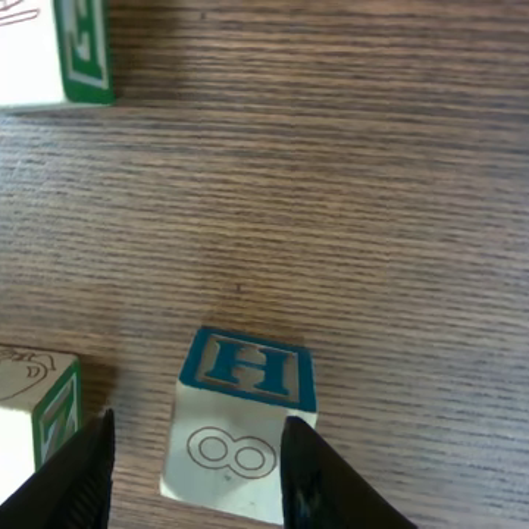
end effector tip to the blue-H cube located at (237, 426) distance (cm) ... 1
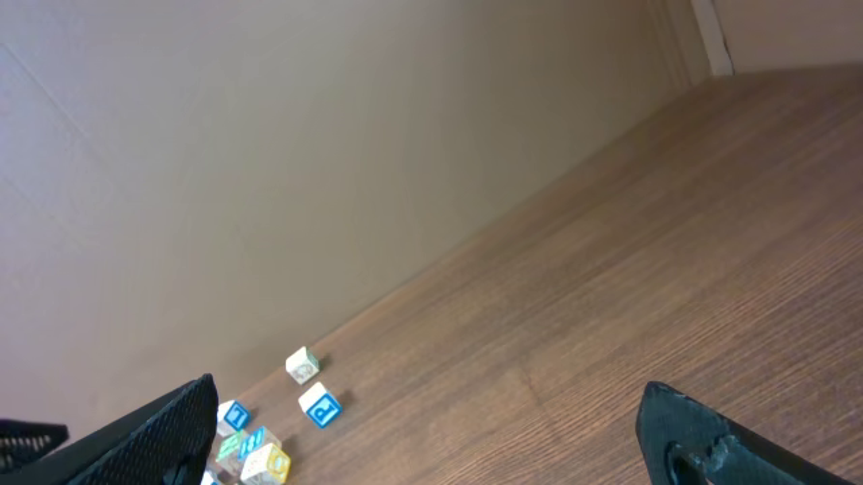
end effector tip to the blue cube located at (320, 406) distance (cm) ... 40
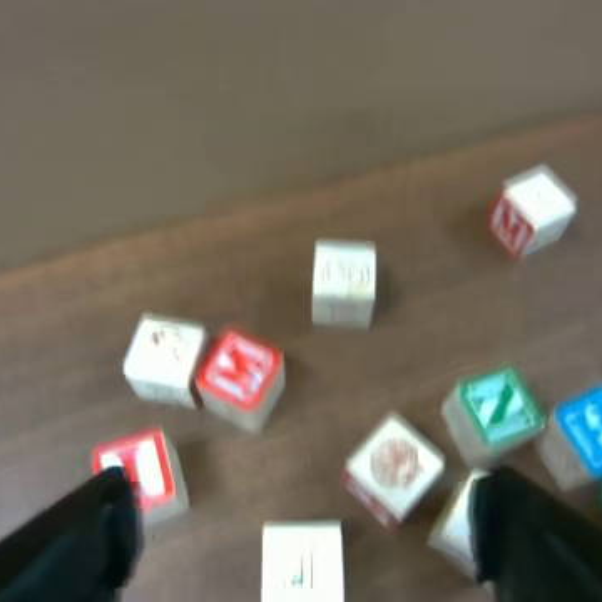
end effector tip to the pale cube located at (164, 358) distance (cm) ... 16
